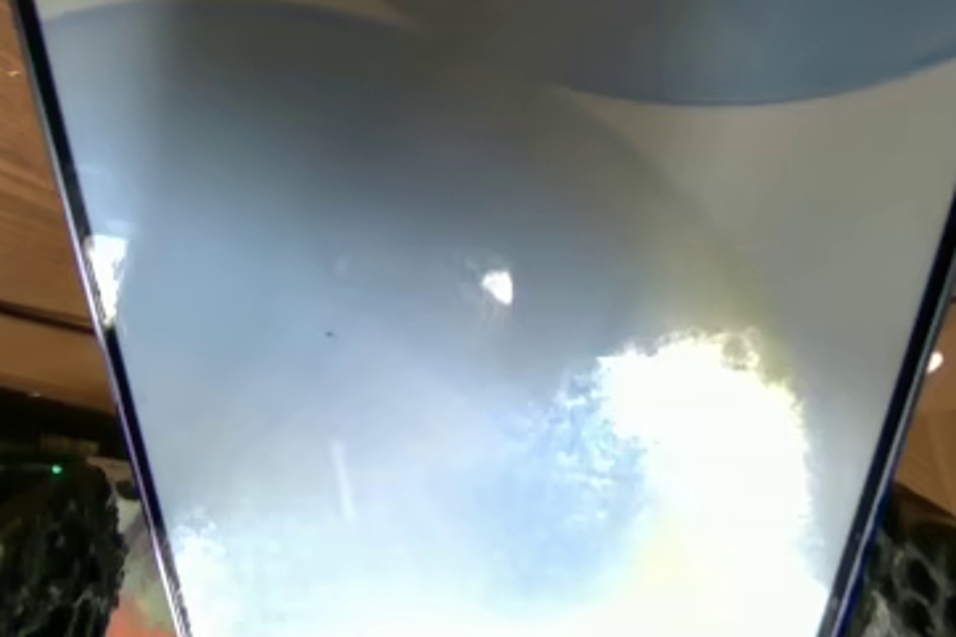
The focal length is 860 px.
end effector tip to the phone at column 524, row 46 distance:
5.6 centimetres
